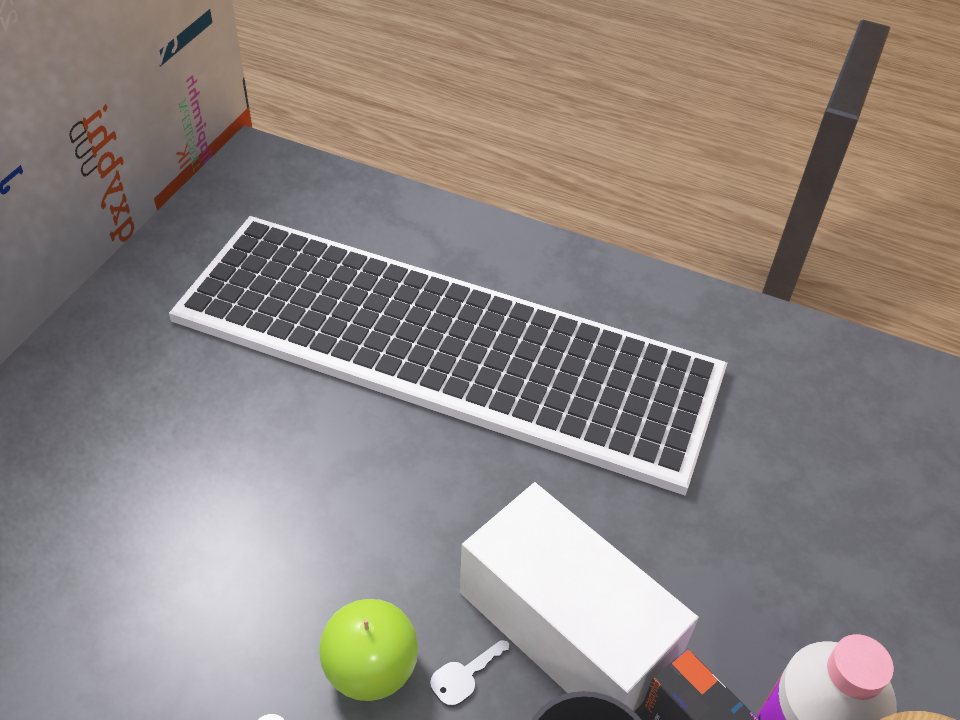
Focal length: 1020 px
dist the box at pixel (572,599) to the keyboard at pixel (461,350)? Answer in a sentence. Measured in 3D, the distance from the box at pixel (572,599) to the keyboard at pixel (461,350) is 25.8 cm.
Quick one: the surface at (107,480) or the bottle at pixel (834,683), which is farther out from the camera? Answer in a sentence. Of the bottle at pixel (834,683) and the surface at (107,480), the one farther from the camera is the surface at (107,480).
How far is the bottle at pixel (834,683) away from the key at pixel (462,676)? Answer in a sentence. The distance of the bottle at pixel (834,683) from the key at pixel (462,676) is about 23.0 cm.
Can you see whether the keyboard at pixel (461,350) or the box at pixel (572,599) is farther from the camera? Answer in a sentence. From the camera's viewpoint, the farther of the keyboard at pixel (461,350) and the box at pixel (572,599) is the keyboard.
